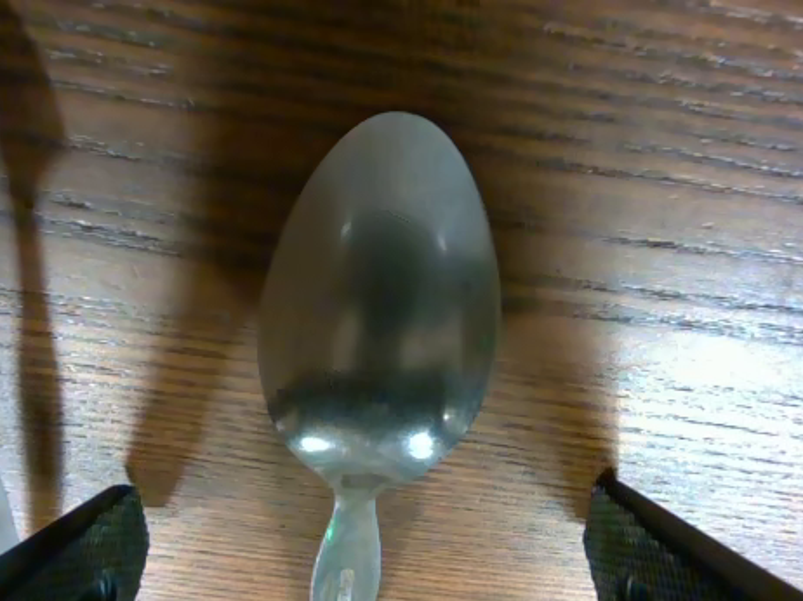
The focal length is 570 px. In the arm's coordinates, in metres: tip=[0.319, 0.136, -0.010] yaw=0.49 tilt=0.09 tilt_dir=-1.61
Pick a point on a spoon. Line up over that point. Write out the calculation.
Spoon: pixel (381, 285)
Spot straight below the gripper: (365, 513)
Error right in the image ≈ 0.002 m
Error up in the image ≈ 0.046 m
Image right, in the arm's axes = (cos(yaw), sin(yaw)) = (cos(0.49), sin(0.49)) = (0.882, 0.471)
Image up, in the arm's axes = (-sin(yaw), cos(yaw)) = (-0.471, 0.882)
Move = error right · image right + error up · image up = 0.002 · (0.882, 0.471) + 0.046 · (-0.471, 0.882) = (-0.020, 0.042) m
New position = tip + move = (0.319, 0.136) + (-0.020, 0.042) = (0.299, 0.178) m
Distance to move = √((-0.020)² + 0.042²) = 0.047 m
Lined up before moving (within 0.02 m)? 0.047 ≥ 0.02, so no
